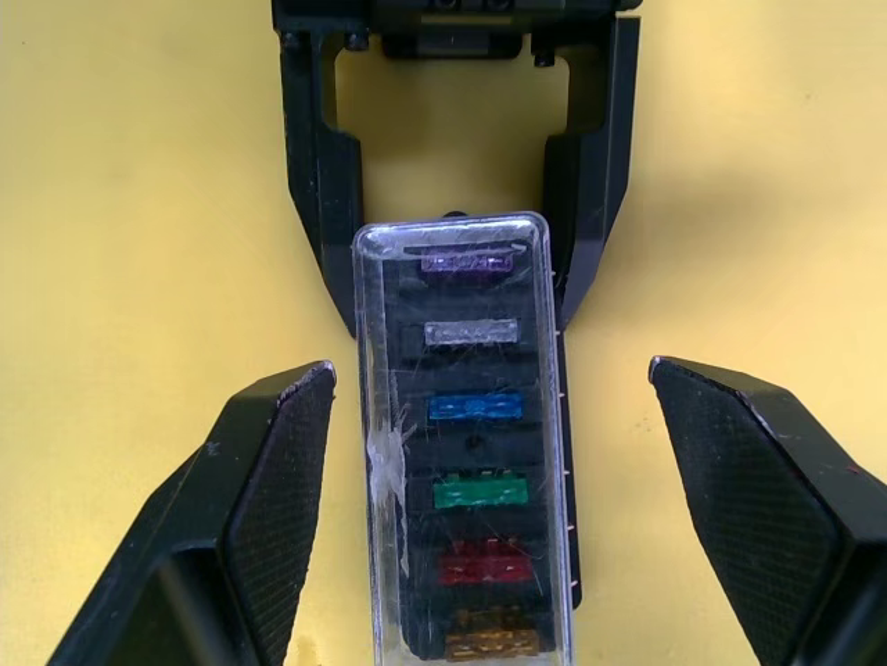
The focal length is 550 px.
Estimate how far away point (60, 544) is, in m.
0.144
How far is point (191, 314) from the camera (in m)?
0.145
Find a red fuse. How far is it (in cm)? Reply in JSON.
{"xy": [491, 561], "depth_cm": 11.3}
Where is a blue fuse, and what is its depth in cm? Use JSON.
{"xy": [478, 405], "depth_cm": 11.6}
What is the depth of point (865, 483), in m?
0.061
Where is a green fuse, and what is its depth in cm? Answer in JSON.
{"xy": [506, 489], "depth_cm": 11.4}
